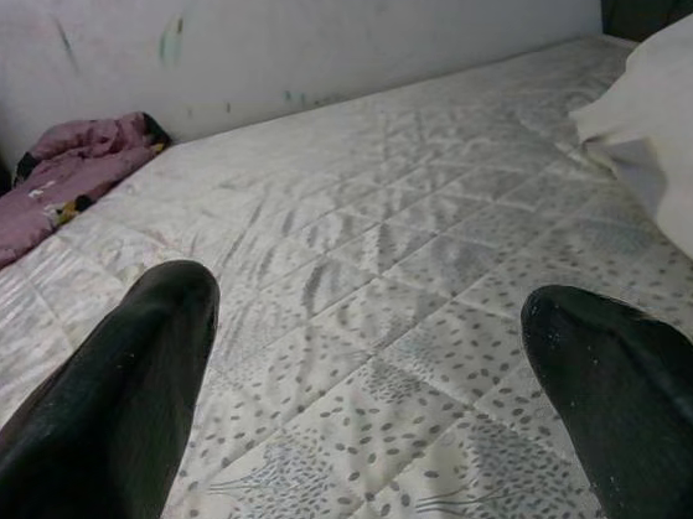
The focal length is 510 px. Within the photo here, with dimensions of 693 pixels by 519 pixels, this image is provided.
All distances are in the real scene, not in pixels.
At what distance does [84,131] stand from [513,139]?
127.5 centimetres

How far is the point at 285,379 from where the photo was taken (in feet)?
1.423

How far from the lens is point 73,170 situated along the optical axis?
1.451 metres

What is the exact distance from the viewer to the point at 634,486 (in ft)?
0.230

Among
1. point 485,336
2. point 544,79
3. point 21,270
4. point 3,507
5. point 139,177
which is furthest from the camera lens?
point 139,177

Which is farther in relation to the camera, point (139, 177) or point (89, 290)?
point (139, 177)

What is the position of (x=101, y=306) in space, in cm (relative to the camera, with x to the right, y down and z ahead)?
(-32.8, 6.3, 66.8)

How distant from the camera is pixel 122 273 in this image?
0.751 metres

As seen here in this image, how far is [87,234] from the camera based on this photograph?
986 millimetres

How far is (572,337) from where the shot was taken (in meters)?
0.084

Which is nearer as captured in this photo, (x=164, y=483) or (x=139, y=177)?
(x=164, y=483)

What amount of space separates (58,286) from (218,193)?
325mm

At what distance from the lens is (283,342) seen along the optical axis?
1.587ft

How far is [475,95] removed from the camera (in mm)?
1108

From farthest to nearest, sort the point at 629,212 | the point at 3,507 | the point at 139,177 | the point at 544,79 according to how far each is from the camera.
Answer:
the point at 139,177 > the point at 544,79 > the point at 629,212 > the point at 3,507

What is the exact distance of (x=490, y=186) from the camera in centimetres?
67.6

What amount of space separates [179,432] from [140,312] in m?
0.023

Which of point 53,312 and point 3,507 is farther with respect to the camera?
point 53,312

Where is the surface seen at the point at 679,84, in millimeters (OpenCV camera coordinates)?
(310, -163, 470)

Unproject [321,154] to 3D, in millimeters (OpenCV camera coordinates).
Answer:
(-51, -213, 1022)

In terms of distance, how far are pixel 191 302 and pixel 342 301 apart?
434 millimetres

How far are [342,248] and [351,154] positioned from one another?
1.281 feet

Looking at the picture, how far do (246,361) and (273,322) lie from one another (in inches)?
2.33
